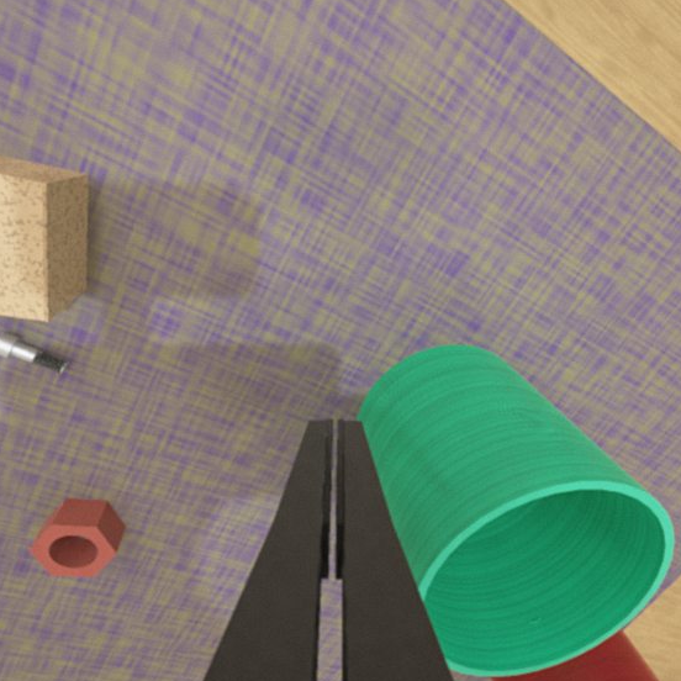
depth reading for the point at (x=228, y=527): 240 millimeters
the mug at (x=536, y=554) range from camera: 201 millimeters
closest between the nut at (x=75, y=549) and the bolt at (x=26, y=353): the bolt
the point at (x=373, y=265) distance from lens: 194 millimeters
